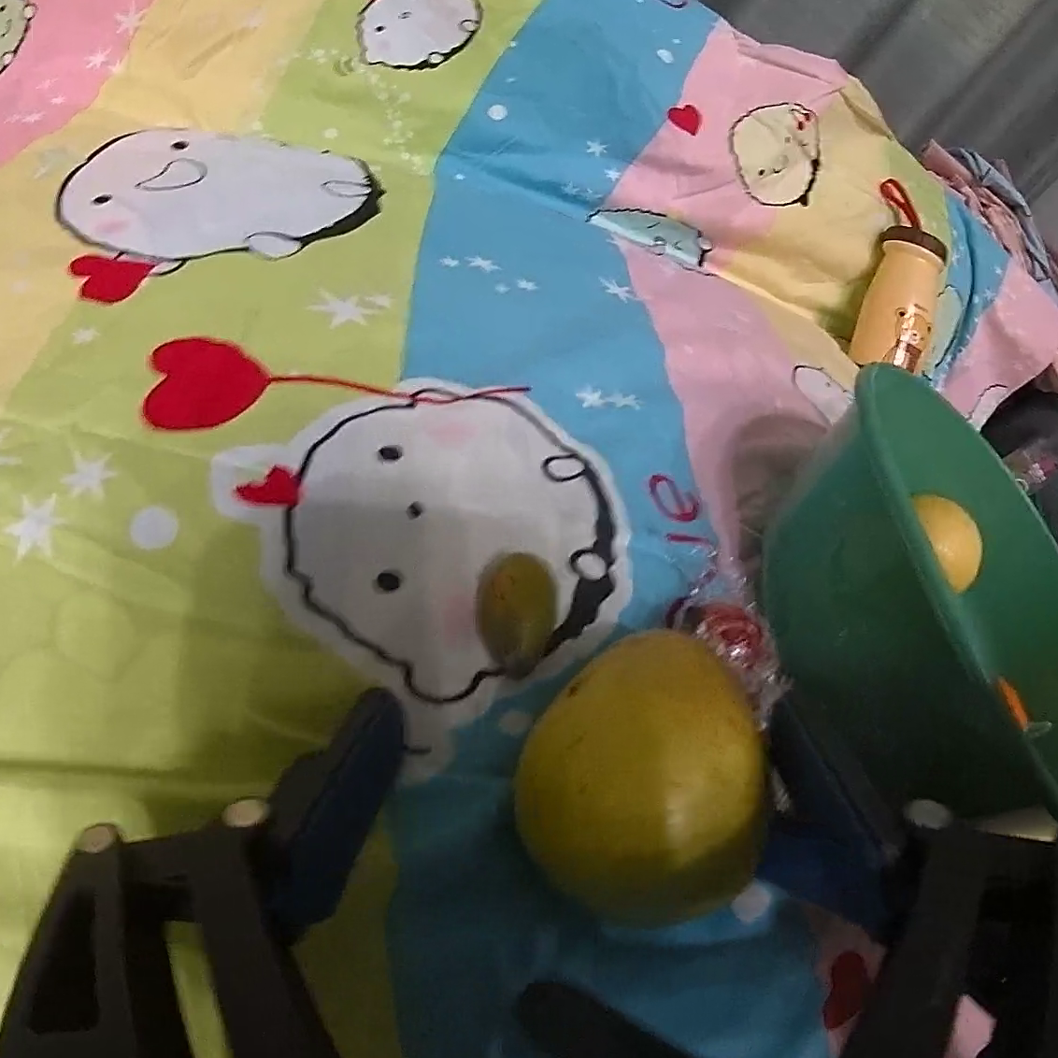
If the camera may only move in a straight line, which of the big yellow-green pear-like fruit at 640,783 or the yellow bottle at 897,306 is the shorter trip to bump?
the big yellow-green pear-like fruit

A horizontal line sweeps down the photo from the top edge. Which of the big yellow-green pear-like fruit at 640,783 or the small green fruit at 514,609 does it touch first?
the small green fruit

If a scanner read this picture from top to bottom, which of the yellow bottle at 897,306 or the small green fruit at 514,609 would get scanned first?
the yellow bottle

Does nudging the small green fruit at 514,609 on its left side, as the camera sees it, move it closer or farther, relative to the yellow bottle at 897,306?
closer

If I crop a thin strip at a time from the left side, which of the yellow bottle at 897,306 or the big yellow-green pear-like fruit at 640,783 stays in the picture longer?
the yellow bottle

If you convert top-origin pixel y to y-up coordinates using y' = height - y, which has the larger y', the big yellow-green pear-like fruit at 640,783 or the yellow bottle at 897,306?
the yellow bottle

